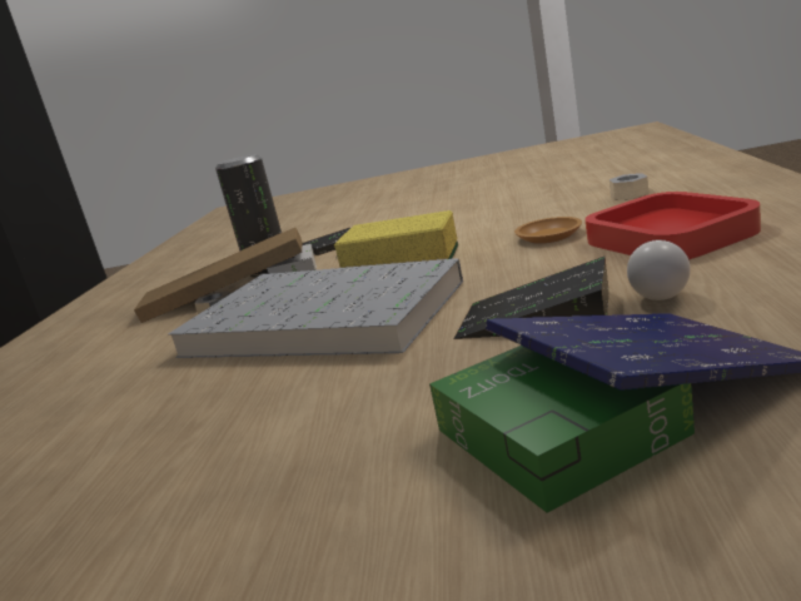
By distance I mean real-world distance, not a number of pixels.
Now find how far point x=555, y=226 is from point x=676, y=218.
~12.5 cm
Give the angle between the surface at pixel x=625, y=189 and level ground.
~89°
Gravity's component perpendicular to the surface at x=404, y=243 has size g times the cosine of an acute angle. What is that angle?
~90°
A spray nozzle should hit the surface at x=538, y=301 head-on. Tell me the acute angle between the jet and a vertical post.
~15°
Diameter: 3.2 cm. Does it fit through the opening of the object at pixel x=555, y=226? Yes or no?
Yes
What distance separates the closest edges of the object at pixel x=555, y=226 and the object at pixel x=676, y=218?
~1.4 cm
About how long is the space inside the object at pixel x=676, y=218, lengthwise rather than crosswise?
~11.0 cm
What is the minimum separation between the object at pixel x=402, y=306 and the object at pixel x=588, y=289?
~2.5 cm
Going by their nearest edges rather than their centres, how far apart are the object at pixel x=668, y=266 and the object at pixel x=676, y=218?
~5.8 cm
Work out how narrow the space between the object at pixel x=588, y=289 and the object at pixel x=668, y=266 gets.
~1.5 cm
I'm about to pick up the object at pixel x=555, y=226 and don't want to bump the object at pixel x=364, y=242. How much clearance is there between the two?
~6.3 cm
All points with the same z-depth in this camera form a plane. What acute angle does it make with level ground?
~71°
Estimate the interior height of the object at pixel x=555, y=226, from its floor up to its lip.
~0.9 cm
